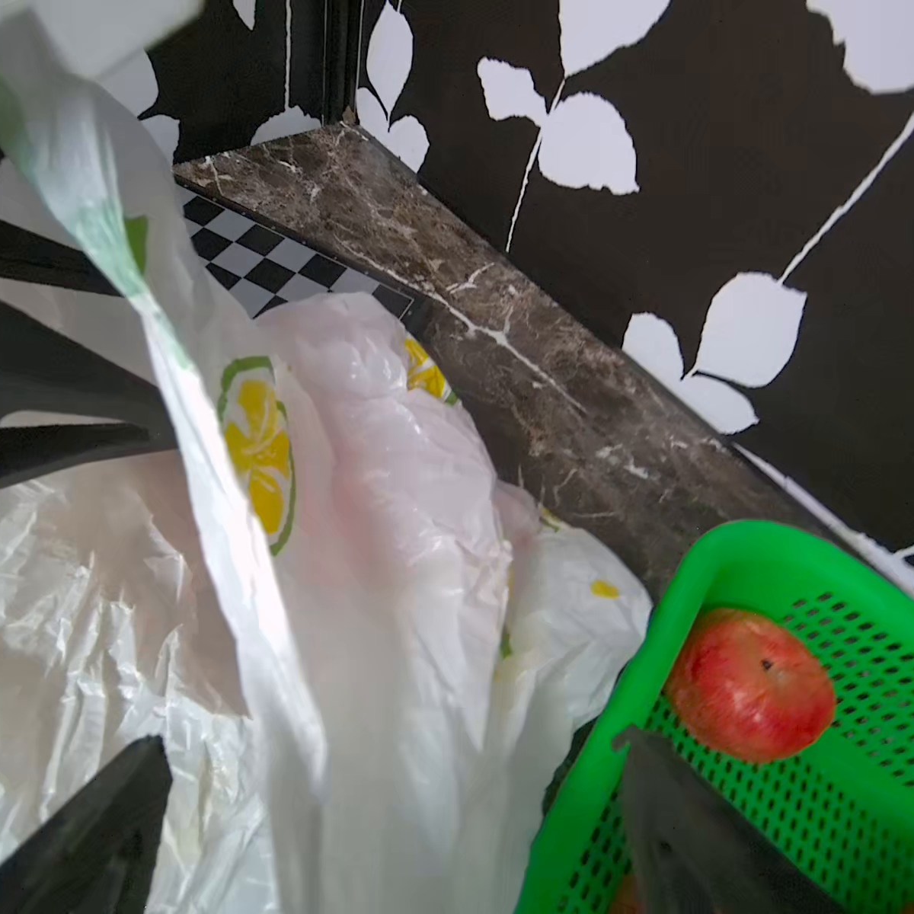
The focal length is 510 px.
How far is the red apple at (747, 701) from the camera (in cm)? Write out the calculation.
True size ≈ 7.0 cm
Edges: (721, 752), (785, 630)
Apparent size = √((785 − 721)² + (752 − 630)²) = 138 px
Depth = focal length × true size / apparent size = 510 × 7.0 / 138 = 25.9 cm
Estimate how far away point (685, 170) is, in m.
0.41
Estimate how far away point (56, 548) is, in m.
0.18
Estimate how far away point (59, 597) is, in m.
0.17
